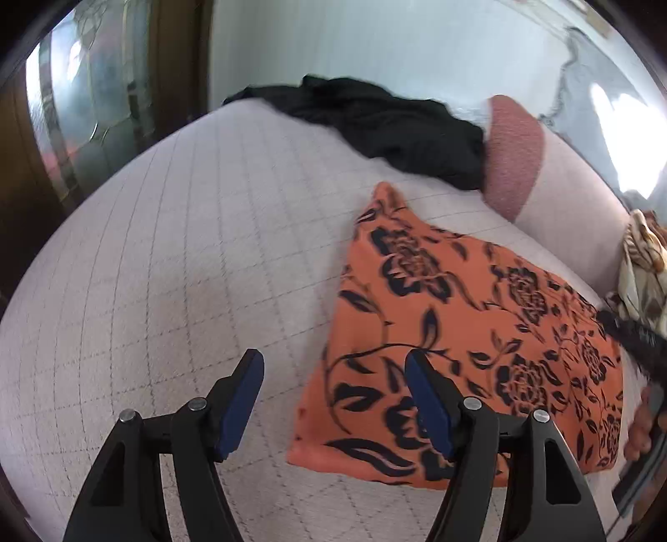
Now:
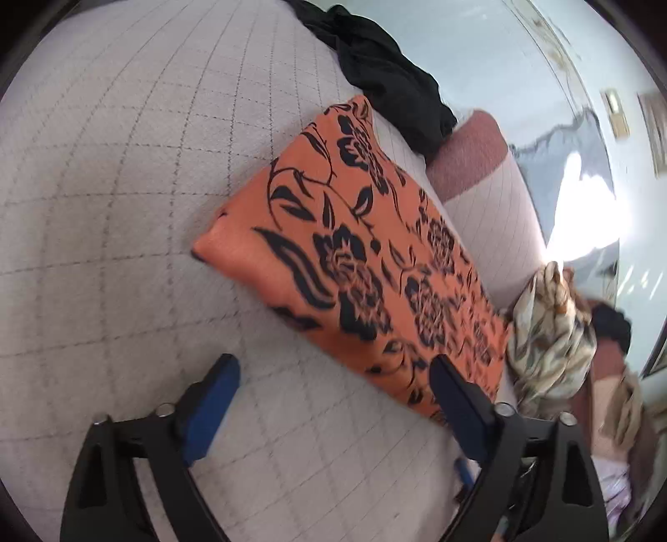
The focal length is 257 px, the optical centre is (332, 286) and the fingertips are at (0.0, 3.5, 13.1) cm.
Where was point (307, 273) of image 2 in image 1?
[383, 458]
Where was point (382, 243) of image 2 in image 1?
[461, 360]
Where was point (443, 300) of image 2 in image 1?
[540, 361]
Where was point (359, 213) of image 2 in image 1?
[427, 346]
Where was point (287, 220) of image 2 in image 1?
[353, 418]
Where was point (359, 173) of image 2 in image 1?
[414, 298]
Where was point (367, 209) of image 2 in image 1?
[436, 336]
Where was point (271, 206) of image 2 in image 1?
[335, 413]
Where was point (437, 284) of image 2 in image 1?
[530, 348]
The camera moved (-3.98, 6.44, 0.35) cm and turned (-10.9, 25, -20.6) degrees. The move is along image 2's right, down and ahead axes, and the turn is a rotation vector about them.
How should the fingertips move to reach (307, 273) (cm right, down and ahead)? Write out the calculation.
Same point in image 1: (383, 458)
Lens distortion: too large to triangulate
Depth ≈ 11.5 cm
Right of the camera = (x - centre x) * depth / focal length = (307 - 332) * 11.5 / 257 = -1.1 cm
Down from the camera = (y - centre y) * depth / focal length = (273 - 286) * 11.5 / 257 = -0.6 cm
Offset = (right, down, depth) - fingertips = (-1.1, -0.6, 11.5) - (0.0, 3.5, 13.1) = (-1.1, -4.1, -1.6) cm
Between the fingers? no
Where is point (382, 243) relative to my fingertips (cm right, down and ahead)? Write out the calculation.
Same point in image 1: (461, 360)
Lens distortion: too large to triangulate
Depth ≈ 18.4 cm
Right of the camera = (x - centre x) * depth / focal length = (382 - 332) * 18.4 / 257 = 3.6 cm
Down from the camera = (y - centre y) * depth / focal length = (243 - 286) * 18.4 / 257 = -3.1 cm
Offset = (right, down, depth) - fingertips = (3.6, -3.1, 18.4) - (0.0, 3.5, 13.1) = (3.6, -6.6, 5.3) cm
Between the fingers? no
